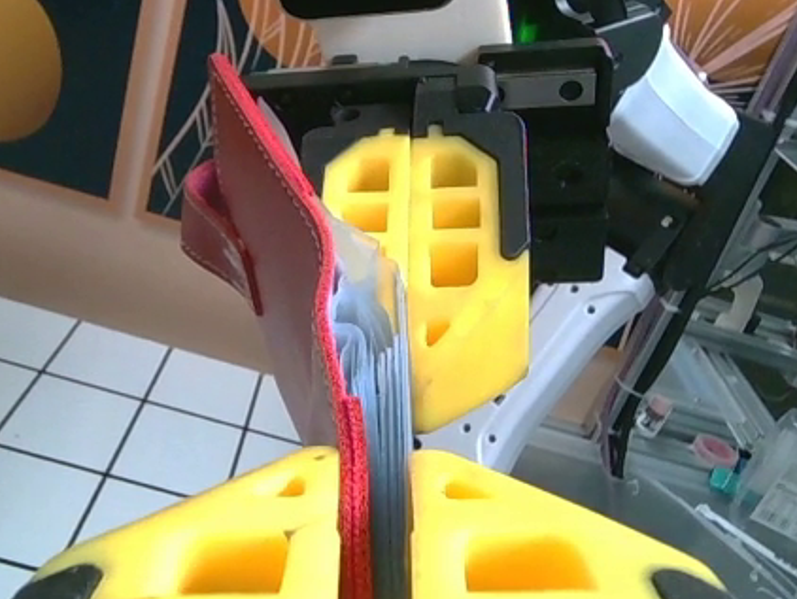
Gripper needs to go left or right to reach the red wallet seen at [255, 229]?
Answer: Left.
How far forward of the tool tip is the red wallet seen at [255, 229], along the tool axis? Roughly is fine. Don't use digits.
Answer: Sixty-four millimetres.
